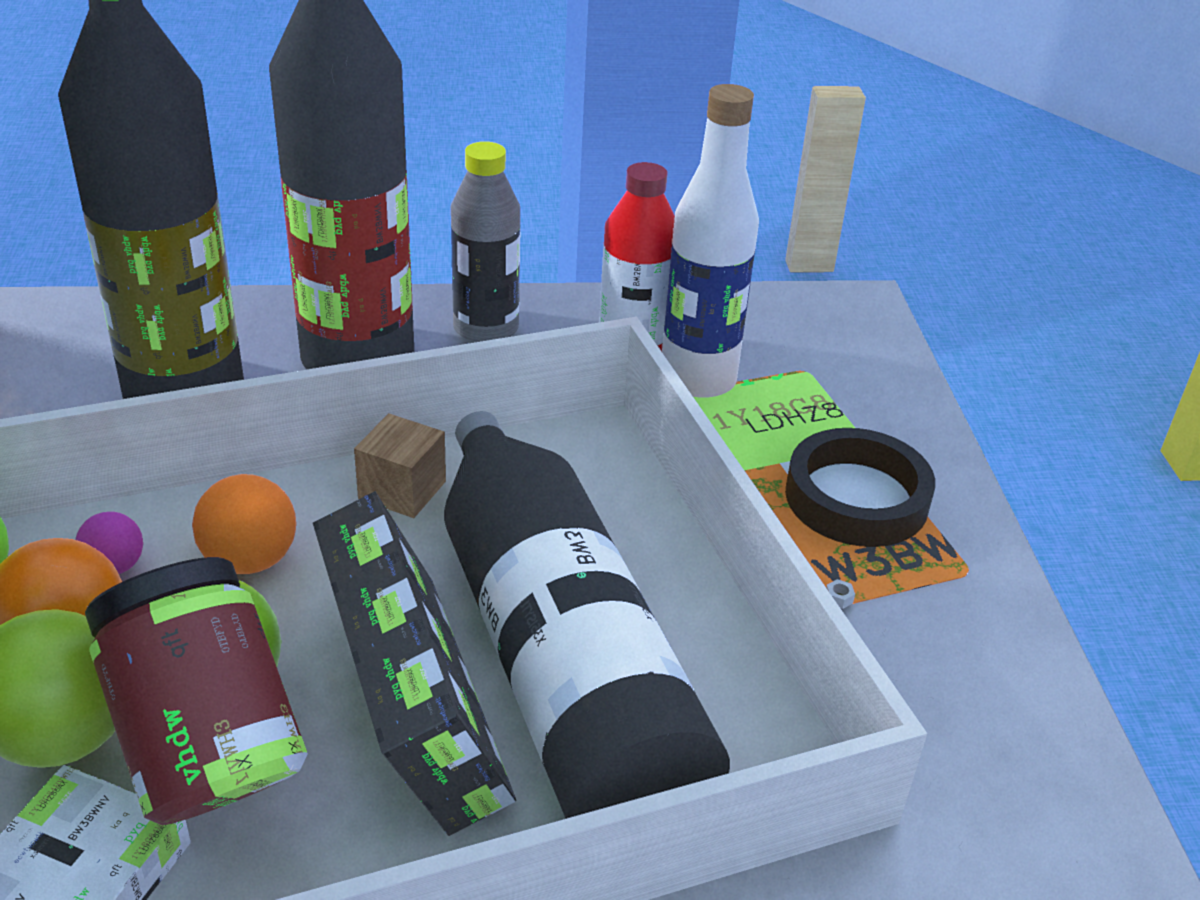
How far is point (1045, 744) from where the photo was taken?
770mm

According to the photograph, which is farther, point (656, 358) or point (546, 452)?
point (656, 358)

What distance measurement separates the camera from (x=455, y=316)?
1.063 metres

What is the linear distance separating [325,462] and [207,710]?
0.333 metres

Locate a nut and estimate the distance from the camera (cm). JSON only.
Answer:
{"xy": [843, 590], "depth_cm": 85.4}

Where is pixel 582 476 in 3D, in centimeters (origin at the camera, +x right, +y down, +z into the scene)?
(-1.2, 1.8, 93.3)

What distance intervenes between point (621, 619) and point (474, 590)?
0.364ft

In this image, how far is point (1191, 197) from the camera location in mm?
3171

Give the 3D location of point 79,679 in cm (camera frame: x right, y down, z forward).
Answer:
(-25.9, 11.4, 66.5)

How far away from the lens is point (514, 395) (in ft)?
3.141

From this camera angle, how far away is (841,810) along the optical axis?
692 mm

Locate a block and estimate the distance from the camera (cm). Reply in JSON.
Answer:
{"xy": [401, 464], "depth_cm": 86.5}

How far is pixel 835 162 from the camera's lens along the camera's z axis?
265.1 centimetres

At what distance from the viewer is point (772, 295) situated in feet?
3.735

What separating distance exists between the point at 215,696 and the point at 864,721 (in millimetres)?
337

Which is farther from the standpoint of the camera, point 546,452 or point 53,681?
point 546,452

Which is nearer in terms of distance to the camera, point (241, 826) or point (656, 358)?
point (241, 826)

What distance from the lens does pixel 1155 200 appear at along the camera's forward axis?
314.9 centimetres

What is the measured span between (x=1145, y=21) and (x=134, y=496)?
303.4cm
